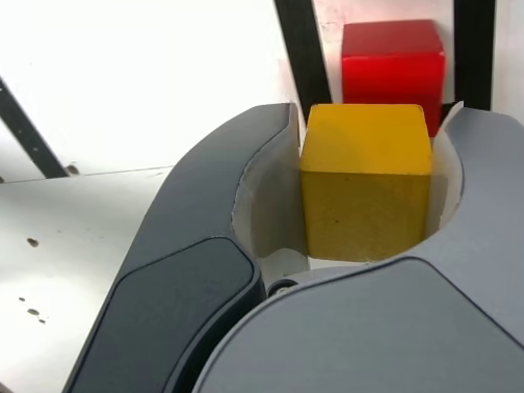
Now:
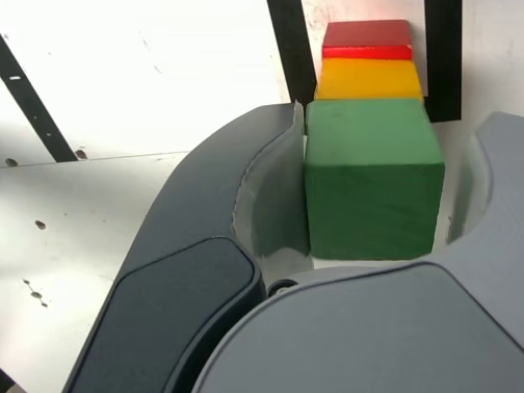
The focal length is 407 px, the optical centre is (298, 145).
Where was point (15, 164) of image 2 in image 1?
[1, 181]
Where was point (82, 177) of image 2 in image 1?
[74, 193]
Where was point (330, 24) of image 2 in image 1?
[346, 25]
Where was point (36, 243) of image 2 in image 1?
[30, 261]
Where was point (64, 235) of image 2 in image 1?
[59, 252]
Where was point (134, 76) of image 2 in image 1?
[127, 86]
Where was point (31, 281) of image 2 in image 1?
[27, 298]
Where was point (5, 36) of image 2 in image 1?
out of view
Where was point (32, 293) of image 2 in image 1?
[29, 310]
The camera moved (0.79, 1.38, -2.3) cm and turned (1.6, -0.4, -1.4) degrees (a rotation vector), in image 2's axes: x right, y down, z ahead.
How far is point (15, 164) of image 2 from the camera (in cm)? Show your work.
In image 1: (1, 181)
Lens distortion: small
With the camera's turn undone = (1, 181) rotated by (-1.6, 0.4, 1.4) degrees = (4, 185)
Disparity in y = 185 - 164 = 21 px
Pixels from centre = 185 - 145 = 40 px
Depth = (focal length * move down - pixels from centre * move ahead) / disparity = (407 * 1.38 - 40 * (-2.3)) / 21 = (561.66 - (-92)) / 21 = 653.66 / 21 = 31.1 cm
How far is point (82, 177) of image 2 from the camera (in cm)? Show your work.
In image 1: (74, 193)
Lens distortion: small
With the camera's turn undone = (74, 193) rotated by (-1.6, 0.4, 1.4) degrees = (76, 199)
Disparity in y = 199 - 177 = 22 px
Pixels from centre = 199 - 145 = 54 px
Depth = (focal length * move down - pixels from centre * move ahead) / disparity = (407 * 1.38 - 54 * (-2.3)) / 22 = (561.66 - (-124.2)) / 22 = 685.86 / 22 = 31.2 cm
